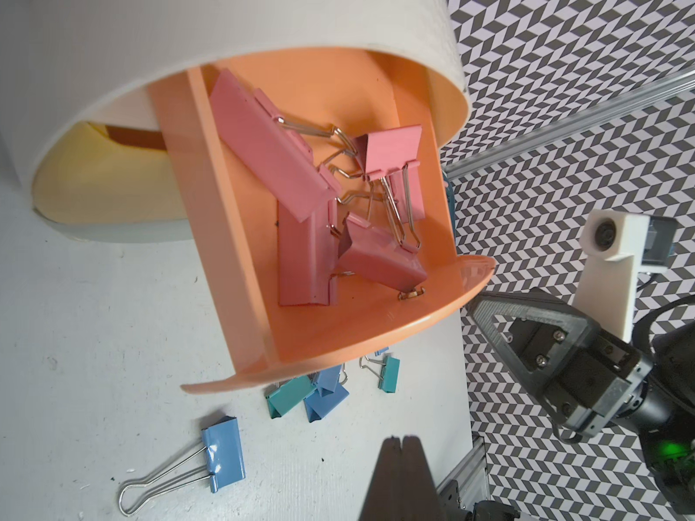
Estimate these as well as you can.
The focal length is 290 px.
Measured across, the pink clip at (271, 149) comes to 2.1 cm.
